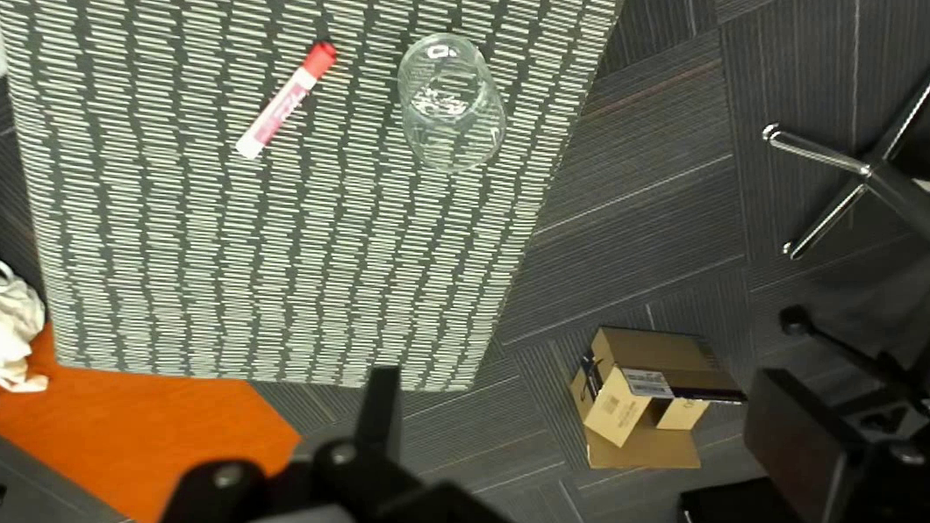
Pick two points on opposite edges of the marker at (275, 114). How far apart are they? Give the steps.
True size ≈ 12.1 cm
Edges: (244, 155), (331, 44)
Apparent size = √((331 - 244)² + (155 - 44)²) = 141 px
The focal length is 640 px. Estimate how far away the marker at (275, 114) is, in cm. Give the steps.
Depth = focal length · true size / apparent size = 640 · 12.1 / 141 = 54.9 cm
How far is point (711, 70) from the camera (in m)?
1.200
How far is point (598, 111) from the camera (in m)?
1.222
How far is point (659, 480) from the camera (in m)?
2.116
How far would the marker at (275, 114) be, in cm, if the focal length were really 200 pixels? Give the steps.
Depth = focal length · true size / apparent size = 200 · 12.1 / 141 = 17.2 cm
